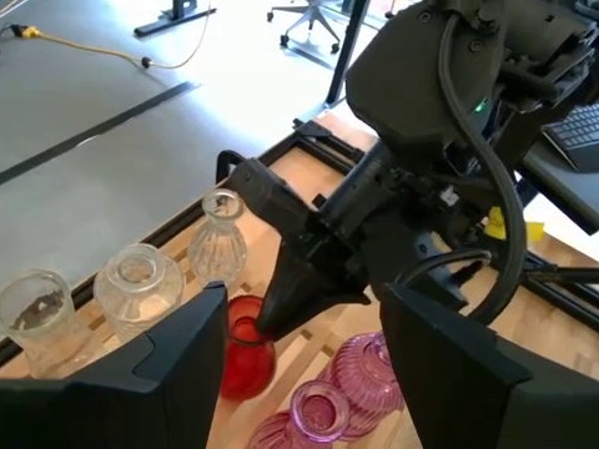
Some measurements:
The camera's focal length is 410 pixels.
- If the box drawn around the pink vase at pixel (358, 372) is expanded until it covers the small vase at pixel (217, 248) too, which vertical edge of the box stays where it was, the left or right one?
- Right
- If this photo were rotated 90 degrees counterclockwise, would the pink vase at pixel (358, 372) be above or below the small vase at pixel (217, 248)?
- Above
- Turn the image upside down: which of the pink vase at pixel (358, 372) or the small vase at pixel (217, 248) would now appear higher?
- The pink vase
